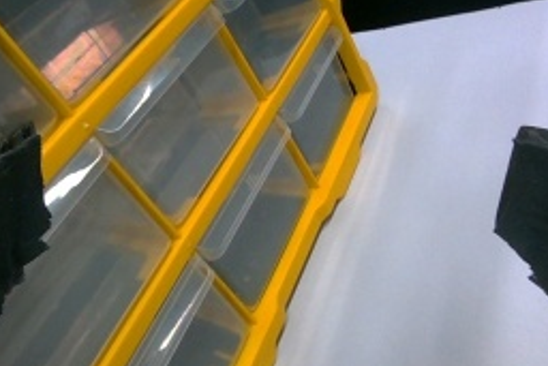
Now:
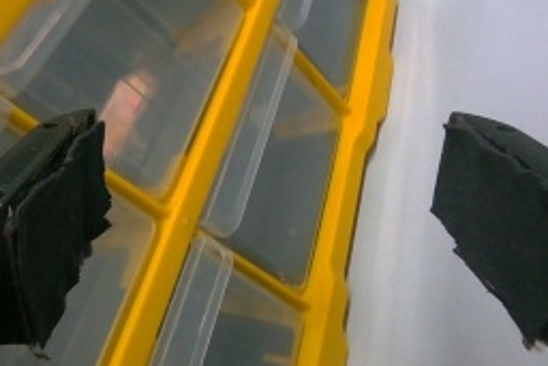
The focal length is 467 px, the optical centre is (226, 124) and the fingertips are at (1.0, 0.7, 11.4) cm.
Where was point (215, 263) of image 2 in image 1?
[201, 278]
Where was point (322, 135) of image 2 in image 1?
[293, 200]
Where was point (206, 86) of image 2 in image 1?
[221, 151]
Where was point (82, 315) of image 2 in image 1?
[112, 294]
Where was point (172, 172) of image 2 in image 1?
[187, 208]
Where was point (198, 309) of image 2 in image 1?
[181, 309]
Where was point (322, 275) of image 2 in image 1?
[269, 302]
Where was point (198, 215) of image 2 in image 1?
[197, 241]
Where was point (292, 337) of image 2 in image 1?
[238, 341]
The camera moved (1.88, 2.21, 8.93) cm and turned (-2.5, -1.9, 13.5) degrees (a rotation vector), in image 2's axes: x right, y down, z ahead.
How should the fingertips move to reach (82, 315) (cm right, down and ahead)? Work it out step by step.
Match in image 1: (112, 294)
Lens distortion: small
Without the rotation = (112, 294) rotated by (2.5, 1.9, -13.5) degrees = (169, 290)
Shift in x = 169 − 82 = 87 px
Pixels from centre = 169 − 226 = -57 px
Depth = (focal length × move right − pixels from centre × move ahead) / shift = (467 × 1.88 − (-57) × 8.93) / 87 = (877.96 − (-509.01)) / 87 = 1386.97 / 87 = 15.9 cm
Right of the camera = (x − centre x) × depth / focal length = (82 − 226) × 15.9 / 467 = -4.9 cm
Down from the camera = (y − centre y) × depth / focal length = (315 − 124) × 15.9 / 467 = 6.5 cm
Offset = (right, down, depth) − fingertips = (-4.9, 6.5, 15.9) − (1.0, 0.7, 11.4) = (-5.9, 5.8, 4.5) cm
Would closing now pinch that exact spot? no
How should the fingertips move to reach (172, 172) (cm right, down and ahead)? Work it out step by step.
Match in image 1: (187, 208)
Lens distortion: small
Without the rotation = (187, 208) rotated by (2.5, 1.9, -13.5) degrees = (221, 192)
Shift in x = 221 − 172 = 49 px
Pixels from centre = 221 − 226 = -5 px
Depth = (focal length × move right − pixels from centre × move ahead) / shift = (467 × 1.88 − (-5) × 8.93) / 49 = (877.96 − (-44.65)) / 49 = 922.61 / 49 = 18.8 cm
Right of the camera = (x − centre x) × depth / focal length = (172 − 226) × 18.8 / 467 = -2.2 cm
Down from the camera = (y − centre y) × depth / focal length = (172 − 124) × 18.8 / 467 = 1.9 cm
Offset = (right, down, depth) − fingertips = (-2.2, 1.9, 18.8) − (1.0, 0.7, 11.4) = (-3.2, 1.2, 7.4) cm
Would closing now pinch that exact spot? no
